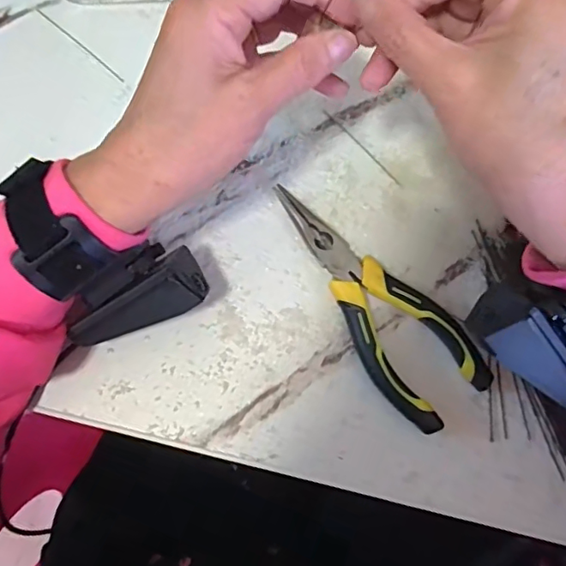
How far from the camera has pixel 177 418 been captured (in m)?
0.306

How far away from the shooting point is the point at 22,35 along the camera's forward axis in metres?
0.369

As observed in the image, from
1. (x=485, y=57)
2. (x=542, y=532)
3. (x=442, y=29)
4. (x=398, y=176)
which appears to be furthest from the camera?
(x=398, y=176)

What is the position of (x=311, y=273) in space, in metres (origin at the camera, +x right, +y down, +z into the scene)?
(0.017, -0.006, 0.322)

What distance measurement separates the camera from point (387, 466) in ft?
0.983

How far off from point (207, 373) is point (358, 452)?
93mm

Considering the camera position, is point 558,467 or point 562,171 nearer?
point 562,171

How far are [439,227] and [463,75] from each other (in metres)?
0.138

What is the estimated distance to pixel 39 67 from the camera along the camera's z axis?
15.03 inches

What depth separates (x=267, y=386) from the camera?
30.9 cm

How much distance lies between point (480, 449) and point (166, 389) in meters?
0.175

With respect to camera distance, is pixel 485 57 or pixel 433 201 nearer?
pixel 485 57

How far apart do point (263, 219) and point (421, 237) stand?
9.6 centimetres

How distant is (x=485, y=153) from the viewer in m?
0.205

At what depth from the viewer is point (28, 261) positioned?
9.42 inches

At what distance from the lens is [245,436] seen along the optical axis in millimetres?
304

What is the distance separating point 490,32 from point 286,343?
0.625ft

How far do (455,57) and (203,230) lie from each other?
180mm

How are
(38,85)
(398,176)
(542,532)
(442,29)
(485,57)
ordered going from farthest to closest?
(38,85) > (398,176) > (542,532) > (442,29) > (485,57)

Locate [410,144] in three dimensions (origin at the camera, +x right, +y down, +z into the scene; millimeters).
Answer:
(81, -88, 340)

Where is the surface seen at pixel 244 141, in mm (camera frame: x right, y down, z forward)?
(-17, -62, 237)

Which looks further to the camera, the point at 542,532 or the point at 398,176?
the point at 398,176

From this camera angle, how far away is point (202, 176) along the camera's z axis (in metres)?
0.240
